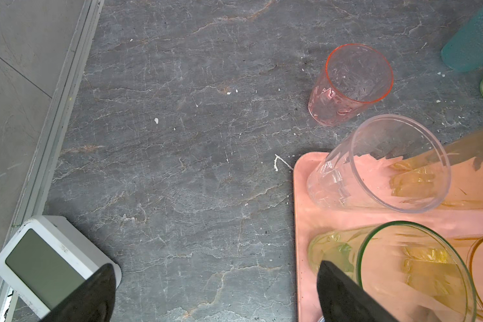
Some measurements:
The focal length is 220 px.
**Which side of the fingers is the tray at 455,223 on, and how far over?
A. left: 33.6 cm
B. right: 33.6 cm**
B. right: 33.6 cm

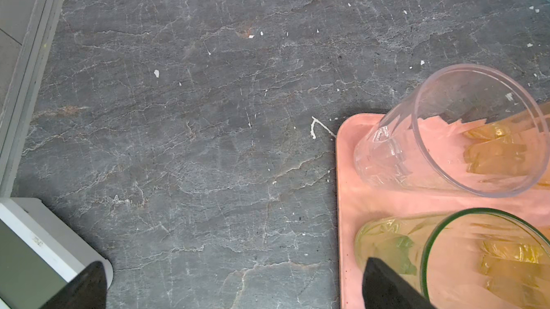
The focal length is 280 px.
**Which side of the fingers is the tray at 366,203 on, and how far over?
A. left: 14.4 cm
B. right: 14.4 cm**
B. right: 14.4 cm

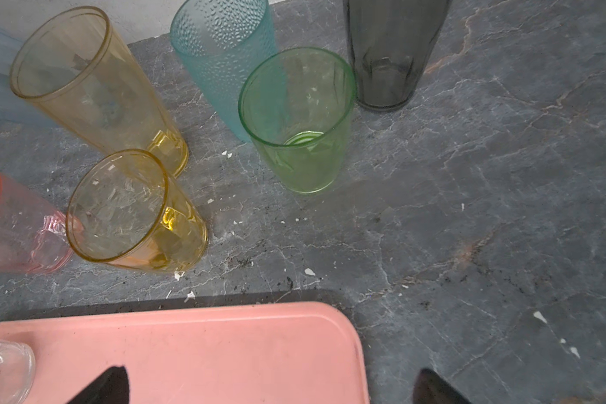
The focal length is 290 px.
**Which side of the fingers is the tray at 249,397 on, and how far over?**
left: 1.4 cm

